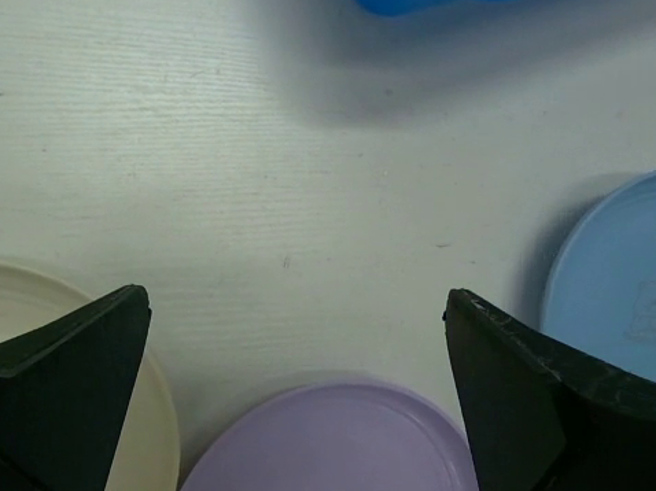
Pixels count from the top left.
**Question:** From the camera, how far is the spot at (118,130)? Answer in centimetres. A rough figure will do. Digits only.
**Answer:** 28

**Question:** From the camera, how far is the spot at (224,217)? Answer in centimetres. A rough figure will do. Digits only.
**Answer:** 30

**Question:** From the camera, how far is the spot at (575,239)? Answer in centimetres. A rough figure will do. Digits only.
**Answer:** 35

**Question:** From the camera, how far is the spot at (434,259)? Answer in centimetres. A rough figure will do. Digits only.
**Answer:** 34

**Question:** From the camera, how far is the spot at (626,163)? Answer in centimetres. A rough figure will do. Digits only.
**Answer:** 39

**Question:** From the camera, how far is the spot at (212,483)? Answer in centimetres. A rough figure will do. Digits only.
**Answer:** 29

